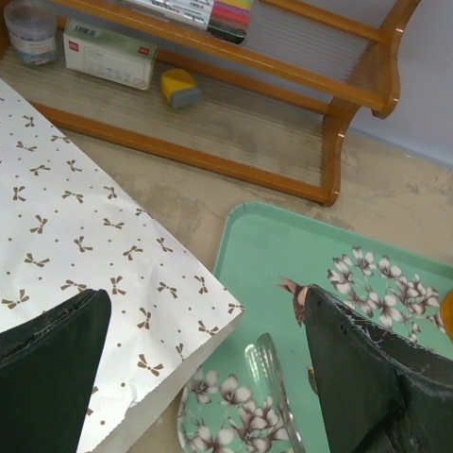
From the fingertips, the distance to the green floral tray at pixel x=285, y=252 comes to 37 cm.
